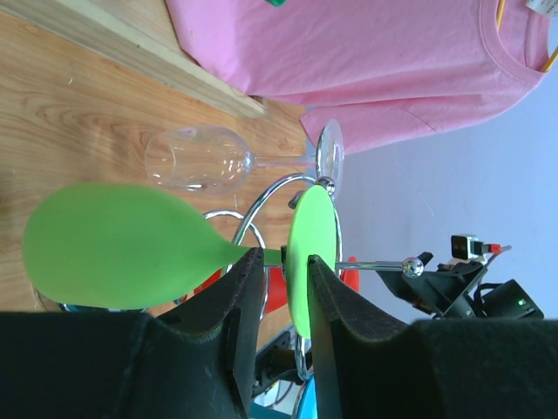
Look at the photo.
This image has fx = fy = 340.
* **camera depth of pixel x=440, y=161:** 87 centimeters.
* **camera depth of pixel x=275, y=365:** 69 centimeters.
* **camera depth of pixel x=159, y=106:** 43 centimeters.
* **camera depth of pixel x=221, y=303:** 9 centimeters.
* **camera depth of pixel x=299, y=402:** 22 centimeters.
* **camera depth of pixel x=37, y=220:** 20 centimeters.
